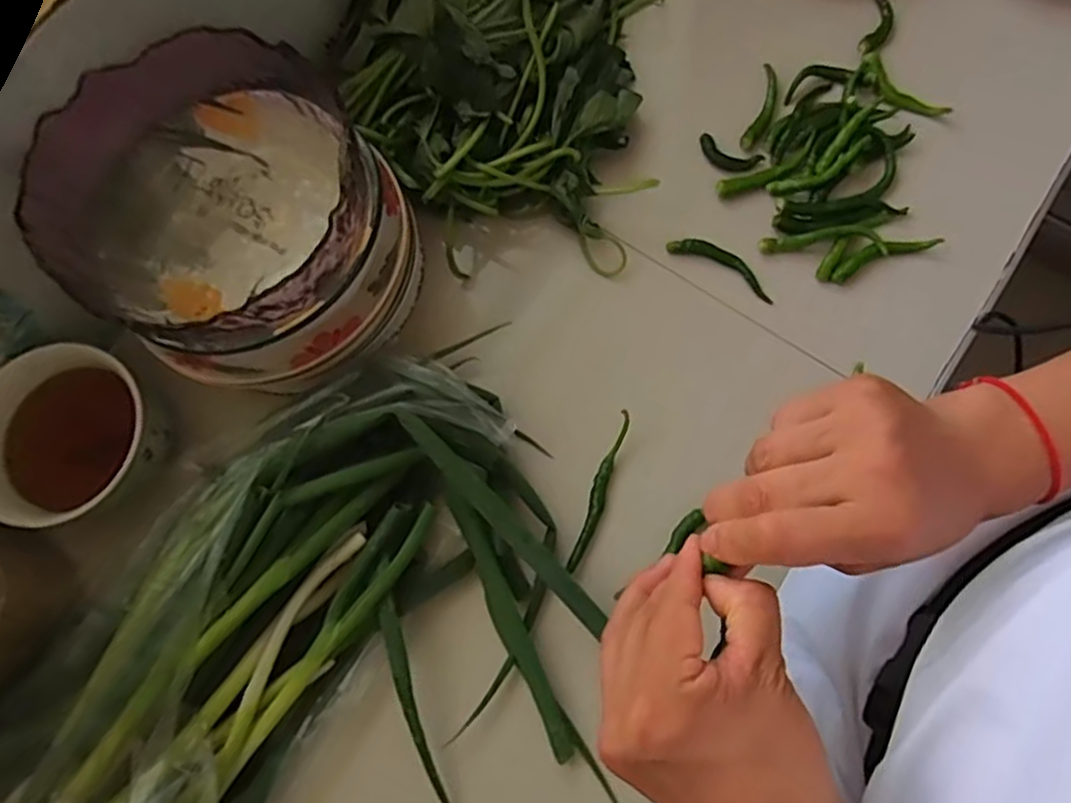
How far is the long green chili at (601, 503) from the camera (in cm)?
50.3
